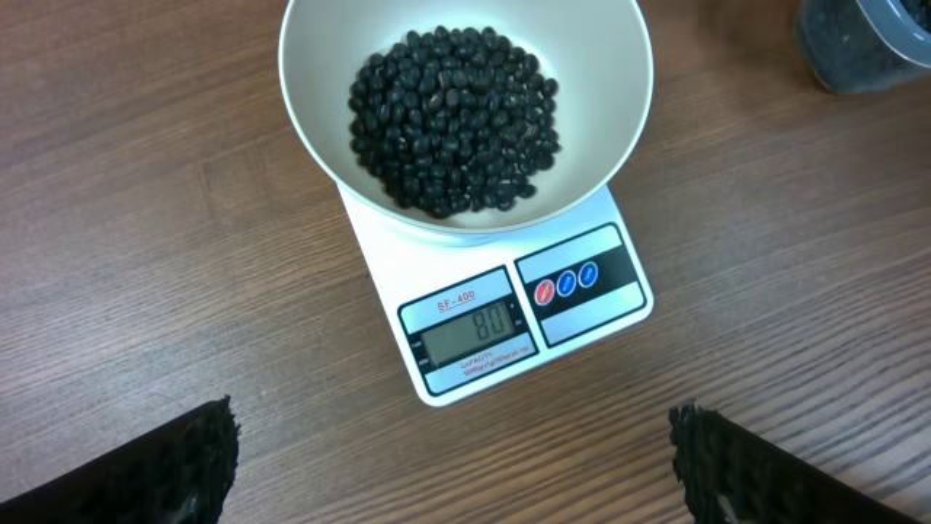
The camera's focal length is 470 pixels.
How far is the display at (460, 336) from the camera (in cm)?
27.2
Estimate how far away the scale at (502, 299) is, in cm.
28.1
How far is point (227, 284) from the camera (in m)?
0.285
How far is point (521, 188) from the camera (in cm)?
26.2
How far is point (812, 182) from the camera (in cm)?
32.5
